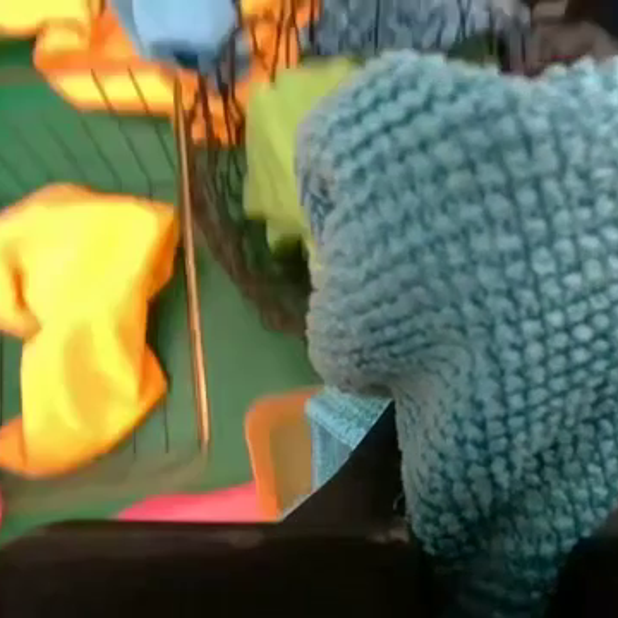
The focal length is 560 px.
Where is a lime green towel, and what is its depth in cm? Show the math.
Location: (284, 100)
Edges: (268, 234), (306, 63)
Apparent size = √((306 − 268)² + (234 − 63)²) = 175 px
Actual size ≈ 12.3 cm
Depth = focal length × actual size ÷ apparent size = 560 × 12.3 ÷ 175 = 39.4 cm
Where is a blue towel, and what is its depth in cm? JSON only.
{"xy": [478, 162], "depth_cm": 6.0}
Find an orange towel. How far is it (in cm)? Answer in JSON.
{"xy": [66, 260], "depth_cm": 39.9}
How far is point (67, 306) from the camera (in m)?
0.388
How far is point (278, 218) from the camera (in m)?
0.398
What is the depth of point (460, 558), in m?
0.063
